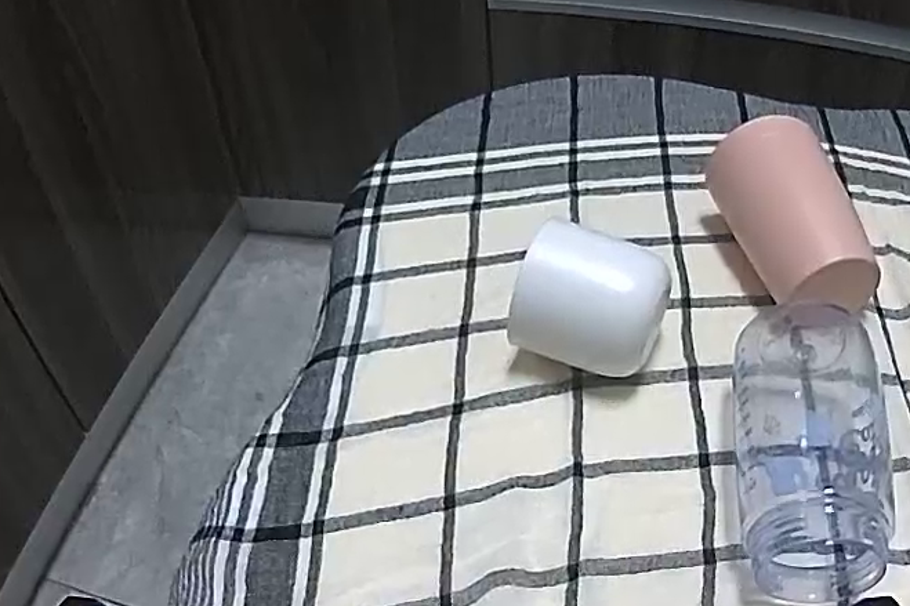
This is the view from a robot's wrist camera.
Q: Compared with panning left, does panning the camera right carry more or less chance of the pink cup at (790,228) blocking the middle of the view?
A: More
Q: Which side of the white cup at (588,300), left or right from the camera's view, is nearer to the pink cup at (790,228) for a hand to reach in?
A: Right
